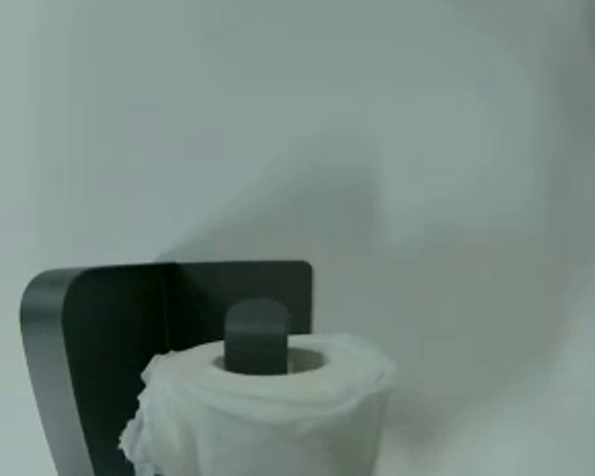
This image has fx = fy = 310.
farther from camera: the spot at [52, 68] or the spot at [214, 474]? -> the spot at [52, 68]
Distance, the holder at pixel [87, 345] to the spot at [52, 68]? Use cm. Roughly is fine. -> 24 centimetres
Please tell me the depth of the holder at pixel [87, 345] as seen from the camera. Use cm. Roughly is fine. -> 10 centimetres
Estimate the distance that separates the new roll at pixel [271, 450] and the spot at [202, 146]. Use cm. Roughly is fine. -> 18 centimetres
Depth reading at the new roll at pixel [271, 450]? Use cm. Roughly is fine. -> 6 centimetres
